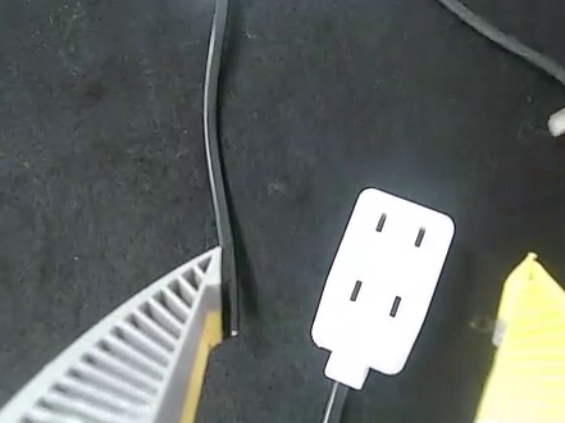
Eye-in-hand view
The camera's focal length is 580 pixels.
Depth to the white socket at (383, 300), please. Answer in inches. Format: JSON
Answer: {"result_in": 6}
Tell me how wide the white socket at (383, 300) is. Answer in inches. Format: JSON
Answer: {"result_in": 1}
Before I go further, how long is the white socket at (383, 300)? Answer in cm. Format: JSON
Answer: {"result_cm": 6}
